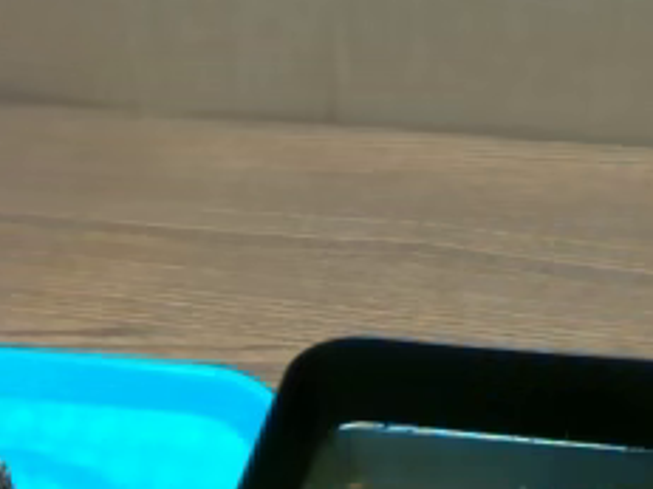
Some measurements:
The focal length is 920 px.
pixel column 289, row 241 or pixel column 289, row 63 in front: Pixel column 289, row 241
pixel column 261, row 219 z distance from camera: 0.539m
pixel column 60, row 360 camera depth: 0.409m
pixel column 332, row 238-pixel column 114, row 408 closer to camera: Pixel column 114, row 408
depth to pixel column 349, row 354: 0.356m
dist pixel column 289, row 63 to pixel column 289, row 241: 0.180m
